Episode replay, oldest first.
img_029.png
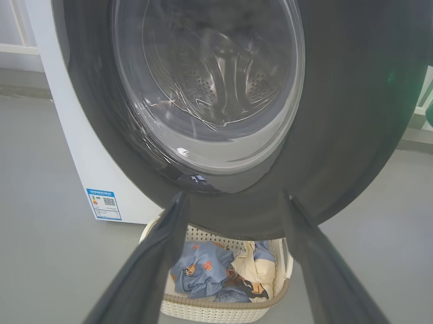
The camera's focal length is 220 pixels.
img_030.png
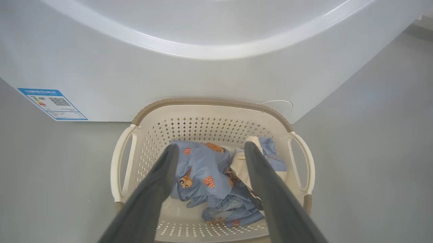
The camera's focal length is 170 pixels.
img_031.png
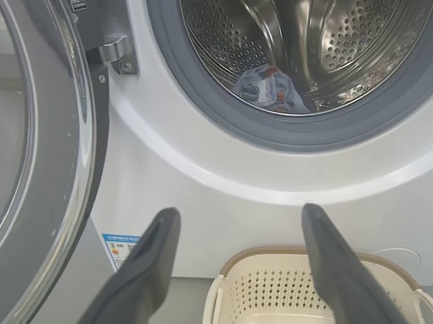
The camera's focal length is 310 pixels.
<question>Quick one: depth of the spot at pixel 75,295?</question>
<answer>0.549 m</answer>
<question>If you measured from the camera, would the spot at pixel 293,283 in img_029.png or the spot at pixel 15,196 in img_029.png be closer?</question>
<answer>the spot at pixel 293,283 in img_029.png</answer>
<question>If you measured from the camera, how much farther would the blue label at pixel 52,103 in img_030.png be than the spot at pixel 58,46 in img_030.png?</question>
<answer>0.094 m</answer>
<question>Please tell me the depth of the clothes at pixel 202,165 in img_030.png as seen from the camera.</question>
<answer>0.279 m</answer>
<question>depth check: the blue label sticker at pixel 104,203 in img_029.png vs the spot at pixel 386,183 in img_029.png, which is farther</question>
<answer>the spot at pixel 386,183 in img_029.png</answer>
